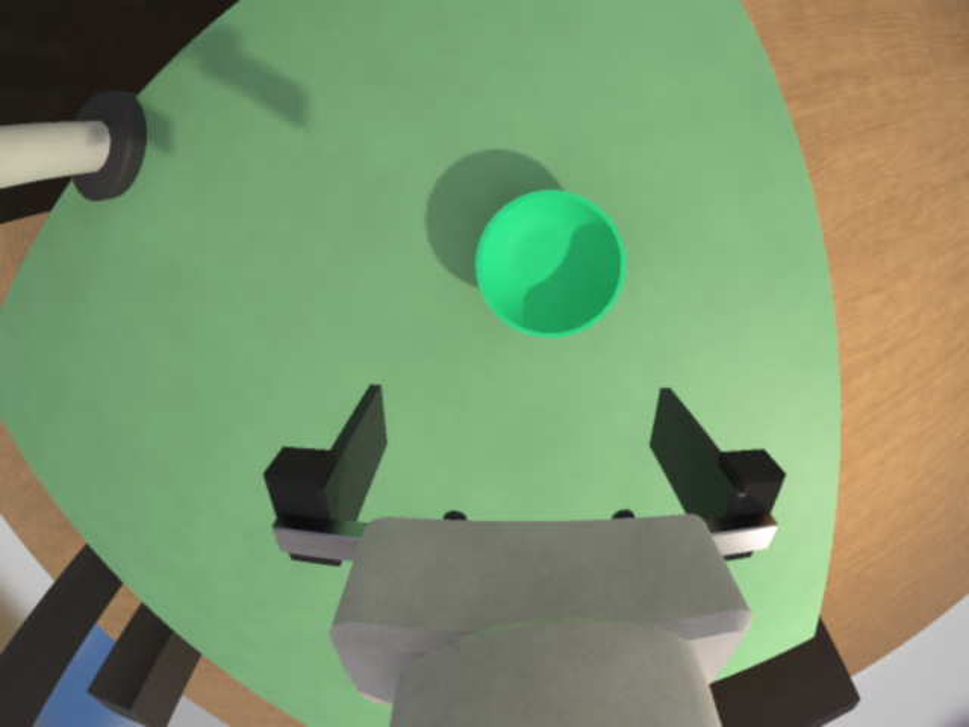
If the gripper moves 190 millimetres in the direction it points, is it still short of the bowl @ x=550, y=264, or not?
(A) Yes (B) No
(B) No
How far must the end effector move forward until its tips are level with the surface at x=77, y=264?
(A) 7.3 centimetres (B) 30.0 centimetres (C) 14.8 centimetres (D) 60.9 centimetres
(C) 14.8 centimetres
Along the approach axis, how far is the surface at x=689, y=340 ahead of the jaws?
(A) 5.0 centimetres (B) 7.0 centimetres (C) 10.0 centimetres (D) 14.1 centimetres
(D) 14.1 centimetres
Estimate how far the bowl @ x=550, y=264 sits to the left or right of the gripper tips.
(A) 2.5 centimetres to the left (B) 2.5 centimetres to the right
(B) 2.5 centimetres to the right
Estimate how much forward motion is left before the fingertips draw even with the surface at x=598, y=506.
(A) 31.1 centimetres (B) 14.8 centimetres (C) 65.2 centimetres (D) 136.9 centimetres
(B) 14.8 centimetres
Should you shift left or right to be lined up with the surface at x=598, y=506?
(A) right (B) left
(A) right
